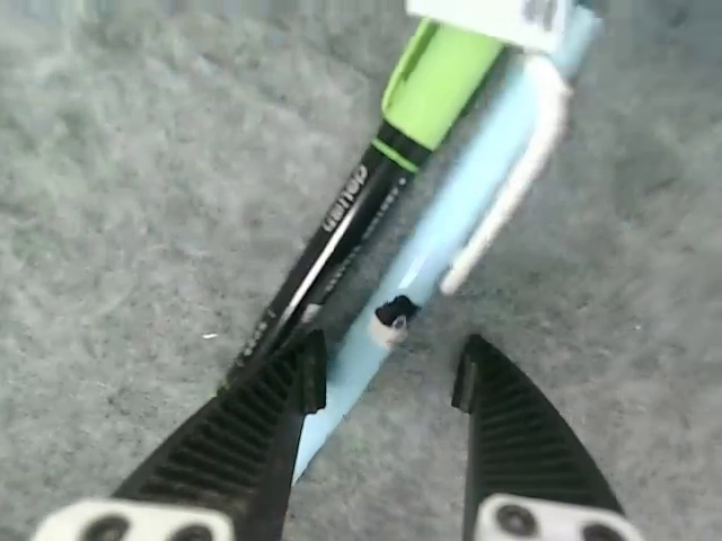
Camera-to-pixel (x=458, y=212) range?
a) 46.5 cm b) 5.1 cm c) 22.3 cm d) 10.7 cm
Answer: d) 10.7 cm
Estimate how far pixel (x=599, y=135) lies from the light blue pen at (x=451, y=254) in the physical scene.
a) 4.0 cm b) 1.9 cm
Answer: a) 4.0 cm
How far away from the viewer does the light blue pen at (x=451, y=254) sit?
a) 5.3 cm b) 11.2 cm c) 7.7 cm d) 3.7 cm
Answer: b) 11.2 cm
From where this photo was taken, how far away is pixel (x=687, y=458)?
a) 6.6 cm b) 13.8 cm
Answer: b) 13.8 cm
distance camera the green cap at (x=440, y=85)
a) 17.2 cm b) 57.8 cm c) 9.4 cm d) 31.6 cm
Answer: c) 9.4 cm
